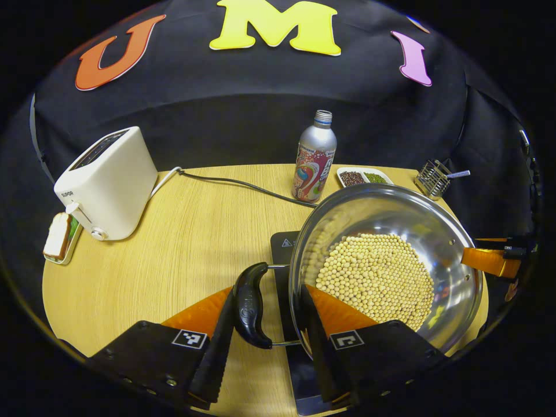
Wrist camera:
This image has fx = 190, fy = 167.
Q: Compared to the pot located at [387, 266], how much farther from the lens is the spot at [386, 149]? [millimetres] No need to be exact. Tell me briefly.
A: 337 millimetres behind.
Q: Which is the far one, the bench located at [167, 255] or the spot at [430, 172]? Tell me briefly.
A: The spot at [430, 172] is further away.
Q: At what distance from the camera does the spot at [337, 196] appear? [millimetres] No need to be exact. Tell me briefly.
A: Roughly 188 millimetres from the viewpoint.
